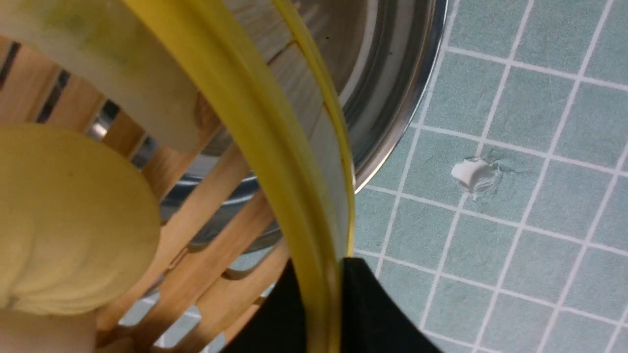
distance from point (x=357, y=63) to point (x=470, y=32)?
A) 1.9 centimetres
B) 6.9 centimetres
C) 1.0 centimetres
D) 3.7 centimetres
B) 6.9 centimetres

Is point (x=221, y=34) or is point (x=504, y=87) the farther one from the camera?
A) point (x=221, y=34)
B) point (x=504, y=87)
B) point (x=504, y=87)

How far off is point (x=499, y=122) from the small white scrap at (x=474, y=173)?
A) 5.4 centimetres
B) 2.2 centimetres
C) 3.4 centimetres
C) 3.4 centimetres

Which is further into the scene, point (x=316, y=229) or point (x=470, y=32)?
A) point (x=316, y=229)
B) point (x=470, y=32)
B) point (x=470, y=32)

